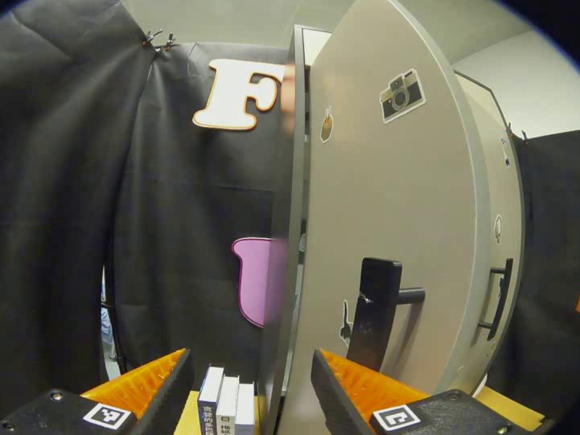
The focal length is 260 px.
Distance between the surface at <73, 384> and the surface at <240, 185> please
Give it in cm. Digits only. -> 74.1
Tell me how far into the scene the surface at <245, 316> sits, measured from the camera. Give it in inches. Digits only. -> 26.3
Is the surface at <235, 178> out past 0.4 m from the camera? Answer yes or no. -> Yes
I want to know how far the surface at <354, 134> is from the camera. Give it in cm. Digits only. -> 24.0
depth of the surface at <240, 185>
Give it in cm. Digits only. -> 68.5
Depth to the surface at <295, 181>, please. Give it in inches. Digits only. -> 13.6
